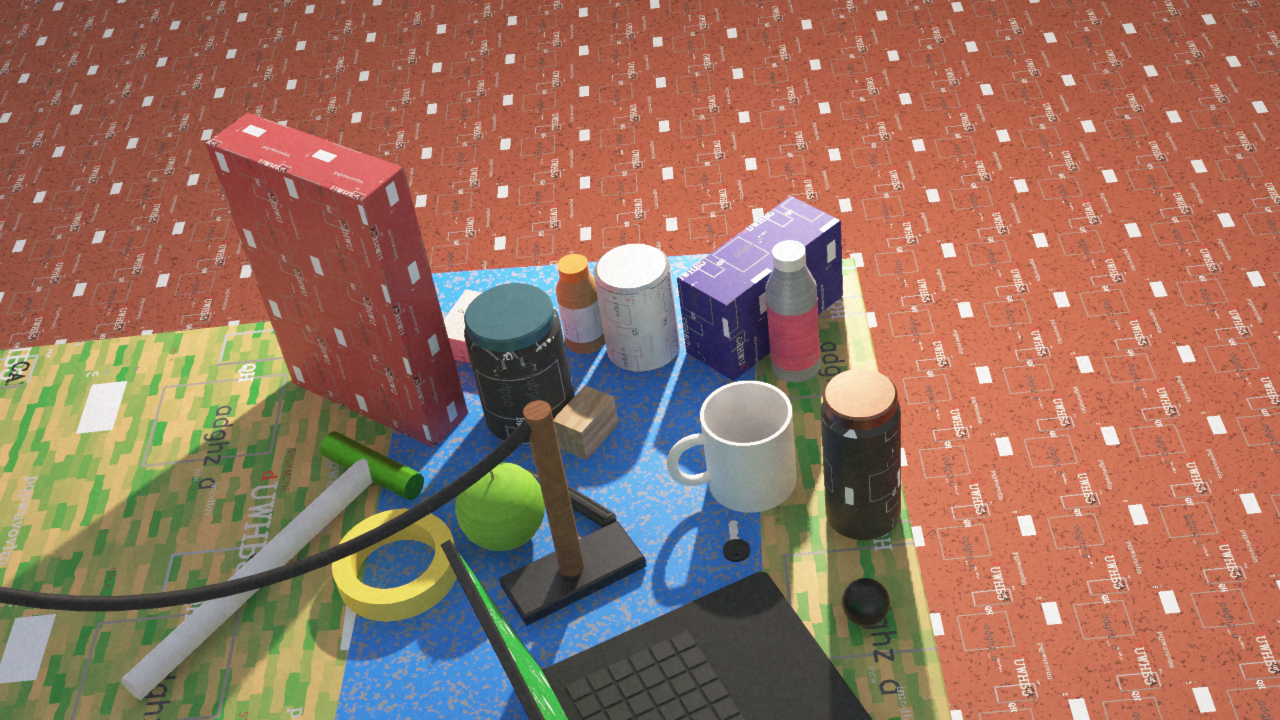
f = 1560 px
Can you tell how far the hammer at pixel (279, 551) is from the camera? 1.40 meters.
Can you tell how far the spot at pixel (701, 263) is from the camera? 1.51 meters.
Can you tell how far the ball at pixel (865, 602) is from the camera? 1.27 meters.
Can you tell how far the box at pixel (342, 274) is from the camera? 1.40 meters.
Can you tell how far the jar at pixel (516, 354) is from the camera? 1.41 meters.
